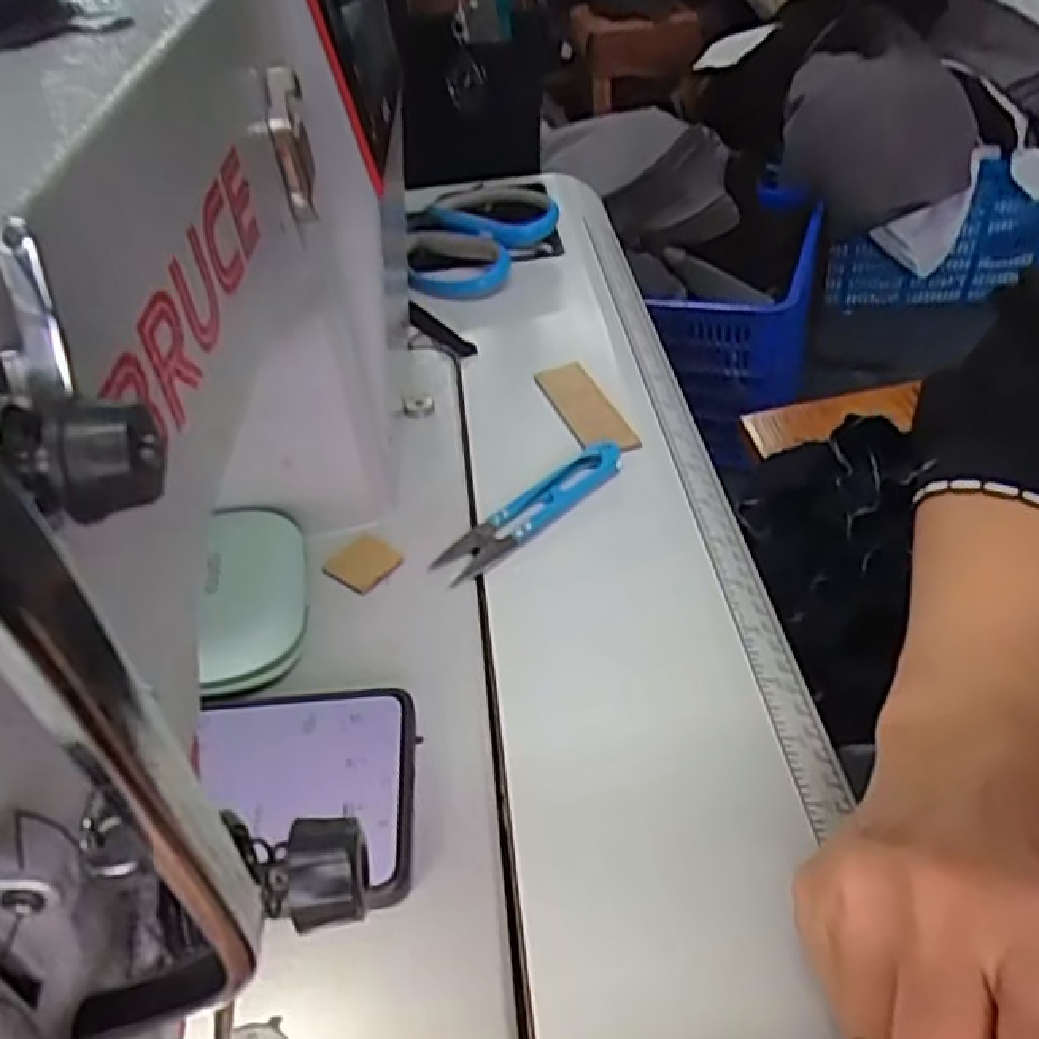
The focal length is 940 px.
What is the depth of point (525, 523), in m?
0.396
